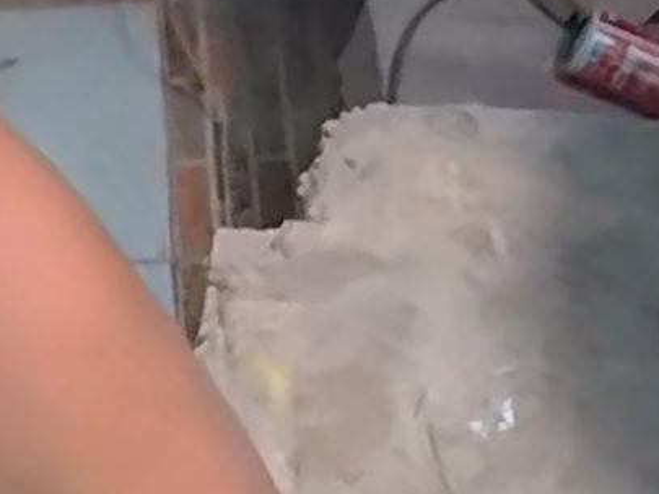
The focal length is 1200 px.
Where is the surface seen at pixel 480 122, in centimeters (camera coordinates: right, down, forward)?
(8.0, -6.6, 63.7)

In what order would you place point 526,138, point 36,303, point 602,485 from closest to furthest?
point 36,303
point 602,485
point 526,138

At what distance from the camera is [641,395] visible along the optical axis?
1.801ft

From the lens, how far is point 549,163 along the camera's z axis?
0.608 metres

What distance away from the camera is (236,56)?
1524 mm

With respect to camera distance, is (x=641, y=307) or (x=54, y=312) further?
(x=641, y=307)

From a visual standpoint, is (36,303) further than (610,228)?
No

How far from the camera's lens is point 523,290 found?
0.575 m

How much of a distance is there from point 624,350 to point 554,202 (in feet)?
0.273

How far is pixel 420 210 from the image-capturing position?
0.596 meters

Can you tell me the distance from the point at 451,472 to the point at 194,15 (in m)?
1.090

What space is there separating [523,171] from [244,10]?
1.036 metres

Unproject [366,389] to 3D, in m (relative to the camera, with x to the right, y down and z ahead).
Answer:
(0.017, 0.066, 0.554)

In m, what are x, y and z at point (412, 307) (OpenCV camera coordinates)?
(0.039, 0.029, 0.572)

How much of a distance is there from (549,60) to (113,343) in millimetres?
932

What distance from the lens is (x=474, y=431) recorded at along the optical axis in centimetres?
54.6

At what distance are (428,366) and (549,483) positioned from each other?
0.075 metres

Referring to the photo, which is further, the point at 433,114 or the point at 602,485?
the point at 433,114

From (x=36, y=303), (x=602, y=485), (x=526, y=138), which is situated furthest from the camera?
(x=526, y=138)

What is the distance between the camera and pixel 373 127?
0.629m

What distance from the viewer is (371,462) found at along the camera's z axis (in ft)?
1.771

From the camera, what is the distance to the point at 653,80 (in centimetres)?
111.6

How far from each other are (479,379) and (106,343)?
0.304 meters
